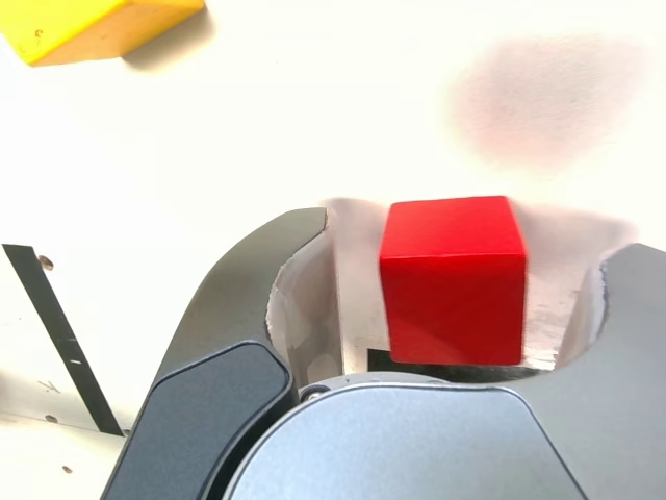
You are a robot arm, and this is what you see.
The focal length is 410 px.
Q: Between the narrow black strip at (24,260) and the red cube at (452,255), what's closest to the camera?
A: the red cube
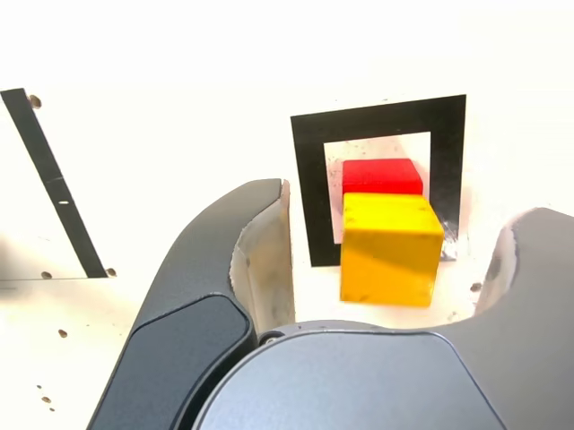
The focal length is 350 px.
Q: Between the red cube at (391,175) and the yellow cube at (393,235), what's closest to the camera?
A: the yellow cube
